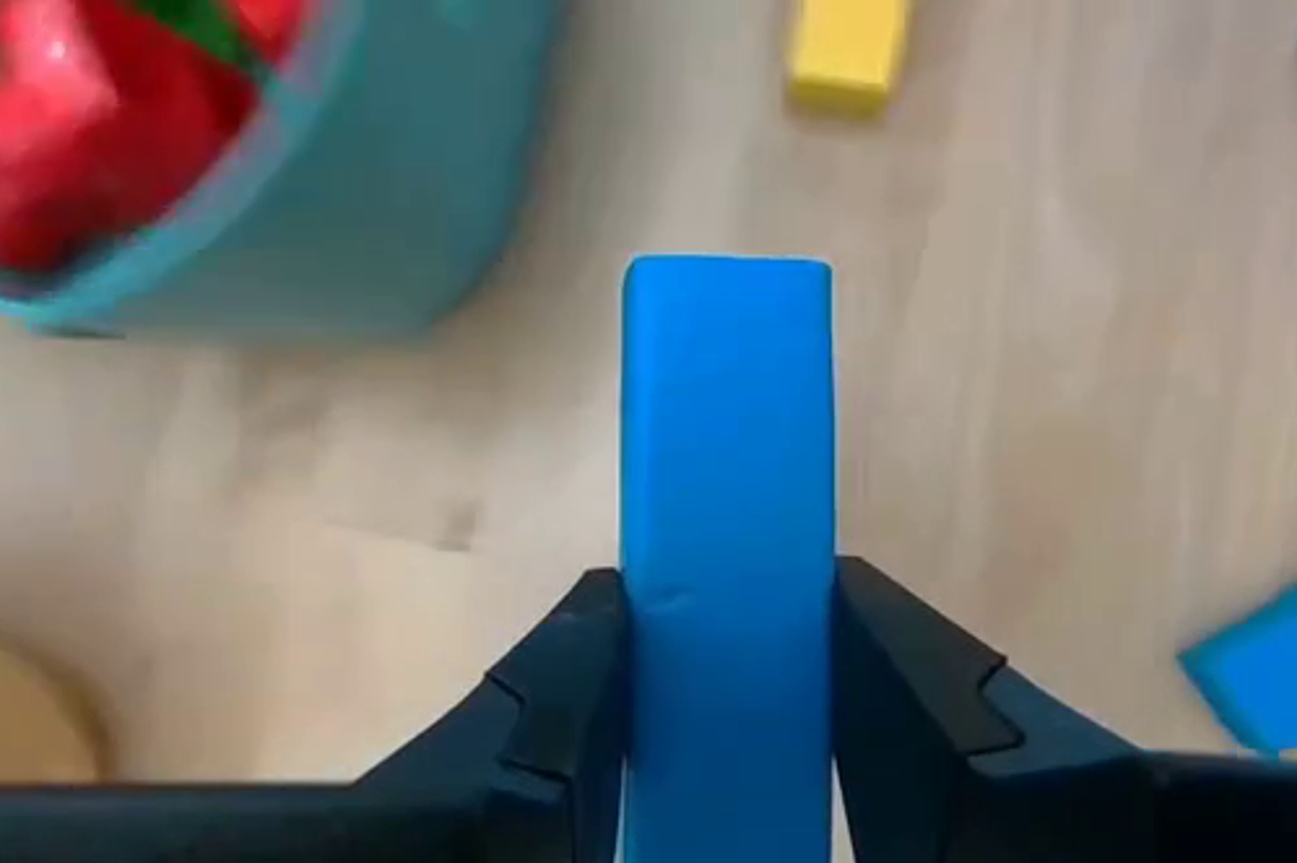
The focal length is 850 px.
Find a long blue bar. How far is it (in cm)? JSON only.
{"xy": [731, 557], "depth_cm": 9.5}
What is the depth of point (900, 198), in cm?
20.0
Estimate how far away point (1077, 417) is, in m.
0.194
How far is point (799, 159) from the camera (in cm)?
20.4
